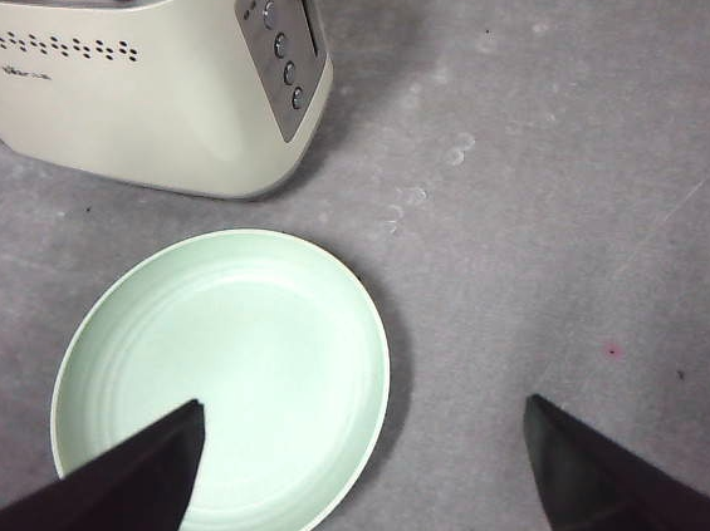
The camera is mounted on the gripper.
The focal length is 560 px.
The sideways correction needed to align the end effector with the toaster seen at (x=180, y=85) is 10 cm to the left.
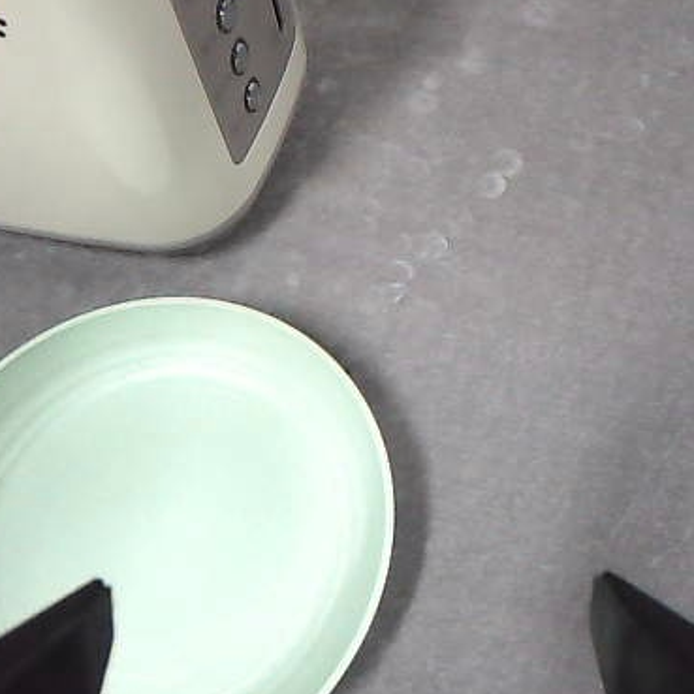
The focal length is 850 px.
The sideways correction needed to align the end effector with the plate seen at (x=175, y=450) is 8 cm to the left.
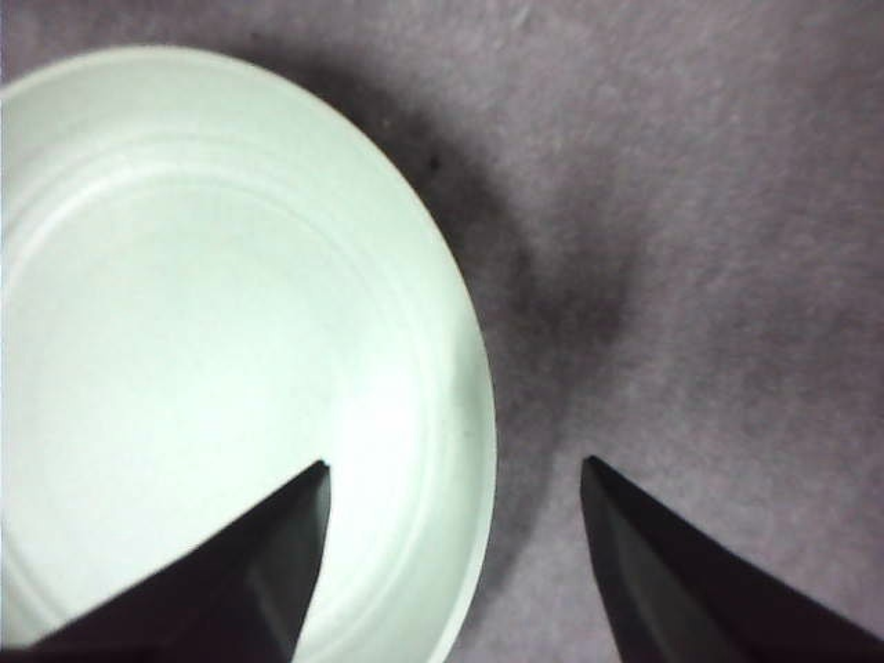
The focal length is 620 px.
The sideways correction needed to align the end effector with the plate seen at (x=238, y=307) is 6 cm to the left.
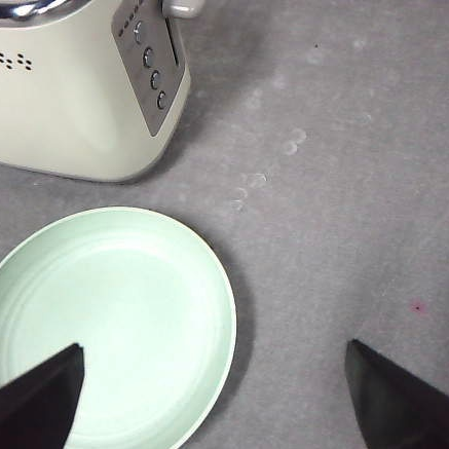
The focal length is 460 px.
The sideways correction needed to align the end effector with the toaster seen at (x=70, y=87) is 9 cm to the left.
